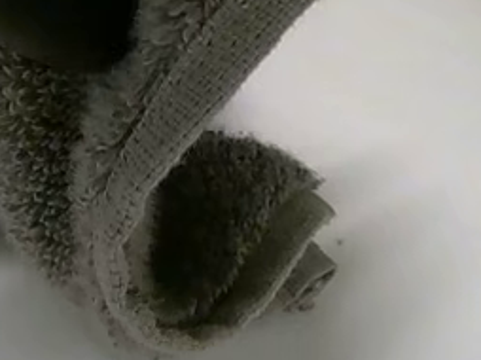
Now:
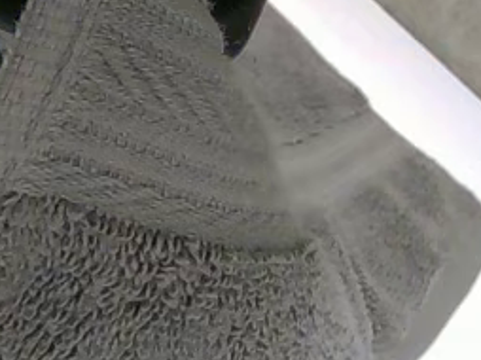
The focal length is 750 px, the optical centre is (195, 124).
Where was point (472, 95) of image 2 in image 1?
out of view
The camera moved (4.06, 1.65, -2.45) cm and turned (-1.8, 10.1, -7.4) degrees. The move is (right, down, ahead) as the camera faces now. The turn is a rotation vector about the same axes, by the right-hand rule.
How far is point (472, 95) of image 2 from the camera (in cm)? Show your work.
Same point in image 1: out of view, so can't triangulate
Estimated depth ≈ 64.5 cm
